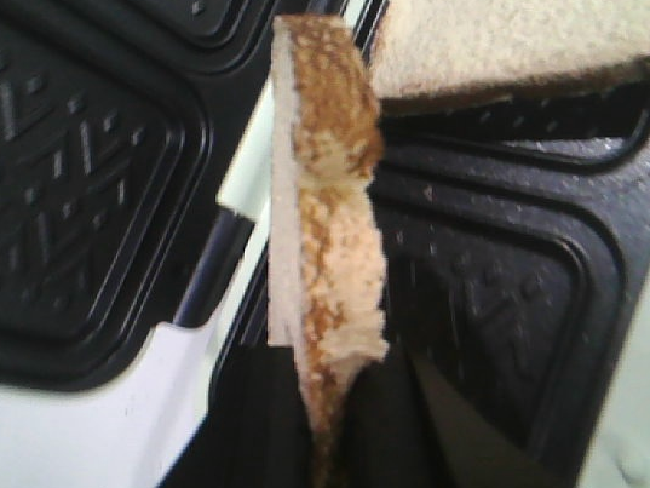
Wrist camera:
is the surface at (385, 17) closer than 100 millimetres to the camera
Nope
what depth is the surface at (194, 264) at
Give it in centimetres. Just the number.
24.1
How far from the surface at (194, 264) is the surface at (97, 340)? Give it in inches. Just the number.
1.8
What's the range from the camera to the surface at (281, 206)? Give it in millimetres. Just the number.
122
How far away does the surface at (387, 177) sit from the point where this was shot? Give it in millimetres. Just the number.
230
